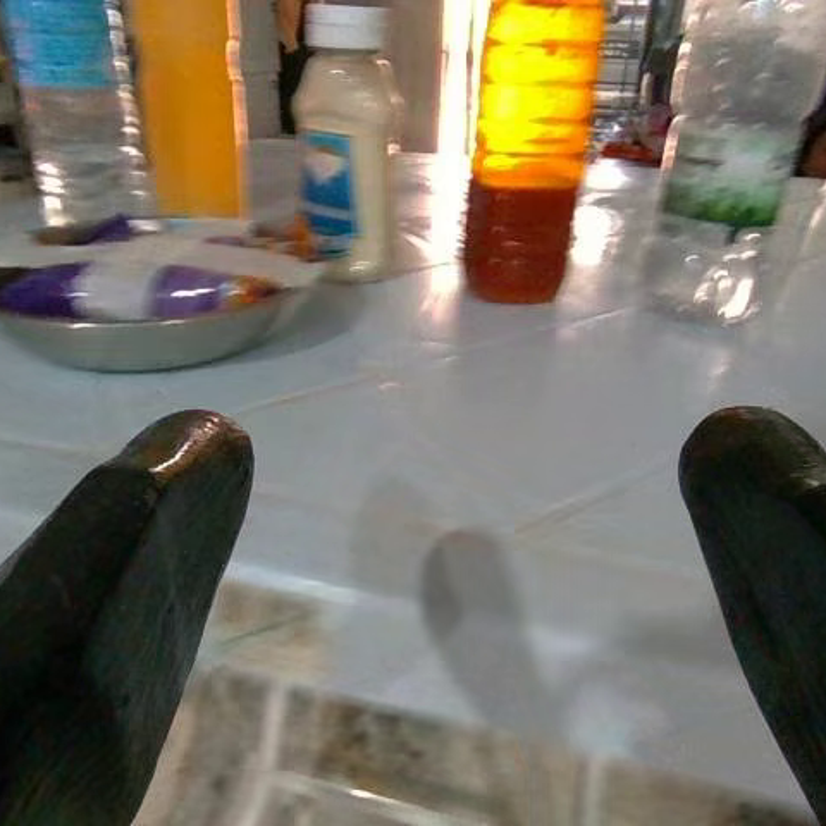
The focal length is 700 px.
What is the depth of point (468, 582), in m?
0.188
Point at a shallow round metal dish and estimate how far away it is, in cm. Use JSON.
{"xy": [172, 343], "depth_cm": 27.6}
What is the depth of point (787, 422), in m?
0.092
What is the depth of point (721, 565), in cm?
9.0
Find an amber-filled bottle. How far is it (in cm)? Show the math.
Location: (539, 67)
Edges: (477, 141), (586, 155)
Size in the image = √((586 - 477)² + (155 - 141)²) = 110 px
Real size ≈ 5.5 cm
Distance = focal length × real size / size in the image = 700 × 5.5 / 110 = 35.0 cm
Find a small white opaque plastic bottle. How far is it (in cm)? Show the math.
Location: (345, 102)
Edges: (300, 141), (393, 145)
Size in the image = √((393 - 300)² + (145 - 141)²) = 93 px
Real size ≈ 5.0 cm
Distance = focal length × real size / size in the image = 700 × 5.0 / 93 = 37.6 cm
